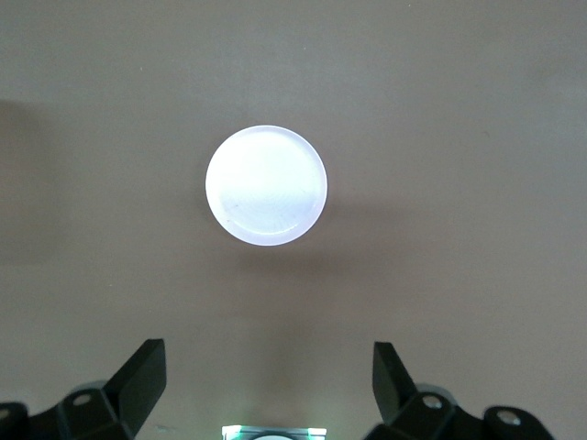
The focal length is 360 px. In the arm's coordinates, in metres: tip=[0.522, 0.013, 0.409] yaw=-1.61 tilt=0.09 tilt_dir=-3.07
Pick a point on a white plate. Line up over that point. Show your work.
White plate: pixel (266, 176)
Spot straight below the gripper: (283, 205)
Gap right in the image ≈ -0.025 m
Gap up in the image ≈ 0.046 m
Image right, in the arm's axes = (cos(yaw), sin(yaw)) = (cos(-1.61), sin(-1.61)) = (-0.039, -0.999)
Image up, in the arm's axes = (-sin(yaw), cos(yaw)) = (0.999, -0.039)
Move = gap right × image right + gap up × image up = -0.025 × (-0.039, -0.999) + 0.046 × (0.999, -0.039) = (0.047, 0.023) m
New position = tip + move = (0.522, 0.013) + (0.047, 0.023) = (0.569, 0.036) m
Distance to move = √(0.047² + 0.023²) = 0.052 m
Lined up to begin with (within 0.02 m)? 0.052 ≥ 0.02, so no
